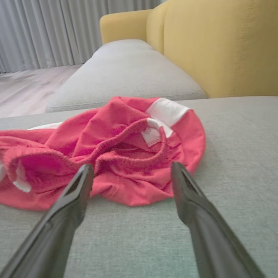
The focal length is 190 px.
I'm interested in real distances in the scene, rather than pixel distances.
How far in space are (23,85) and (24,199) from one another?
2.789m

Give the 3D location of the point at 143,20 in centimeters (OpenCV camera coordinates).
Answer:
(4.8, -149.2, 252.0)

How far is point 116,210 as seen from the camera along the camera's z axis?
188 mm

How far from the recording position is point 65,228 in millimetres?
71

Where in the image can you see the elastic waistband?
(129, 144)

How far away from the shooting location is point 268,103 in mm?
402

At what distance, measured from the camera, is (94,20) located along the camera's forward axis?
329.1 centimetres

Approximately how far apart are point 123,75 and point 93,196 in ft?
2.038

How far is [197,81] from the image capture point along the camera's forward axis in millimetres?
786

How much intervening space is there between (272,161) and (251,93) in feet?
1.327

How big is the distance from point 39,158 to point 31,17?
157.55 inches

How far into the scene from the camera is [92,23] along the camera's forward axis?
3.309m

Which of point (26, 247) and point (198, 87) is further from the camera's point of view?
point (198, 87)

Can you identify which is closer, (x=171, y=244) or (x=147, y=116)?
(x=171, y=244)

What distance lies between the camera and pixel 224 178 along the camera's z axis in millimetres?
217

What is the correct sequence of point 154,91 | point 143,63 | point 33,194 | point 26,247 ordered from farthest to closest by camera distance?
point 143,63 → point 154,91 → point 33,194 → point 26,247

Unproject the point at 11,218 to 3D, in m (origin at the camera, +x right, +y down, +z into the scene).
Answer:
(-0.132, 0.082, 0.183)

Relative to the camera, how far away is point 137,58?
1.093 m
